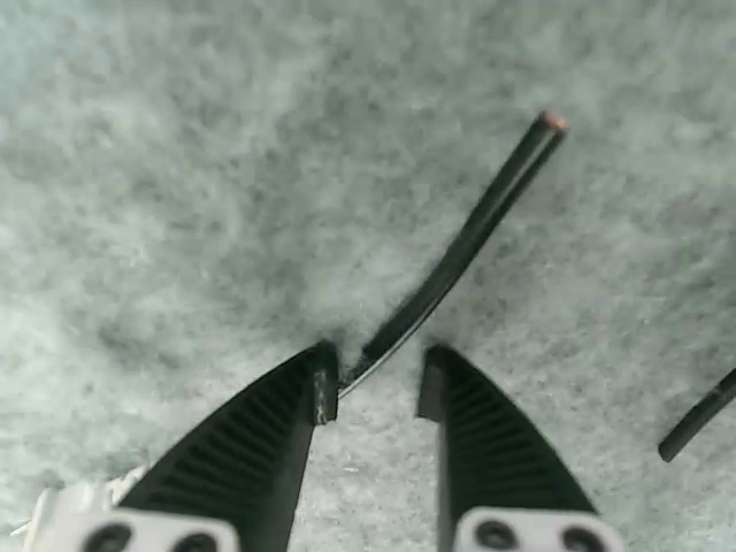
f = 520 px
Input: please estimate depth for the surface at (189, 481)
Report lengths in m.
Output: ~0.084 m
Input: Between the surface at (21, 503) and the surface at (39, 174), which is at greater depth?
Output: the surface at (21, 503)
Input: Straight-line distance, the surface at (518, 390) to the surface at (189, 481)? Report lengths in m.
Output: ~0.083 m
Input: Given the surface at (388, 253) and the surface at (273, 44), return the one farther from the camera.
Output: the surface at (388, 253)
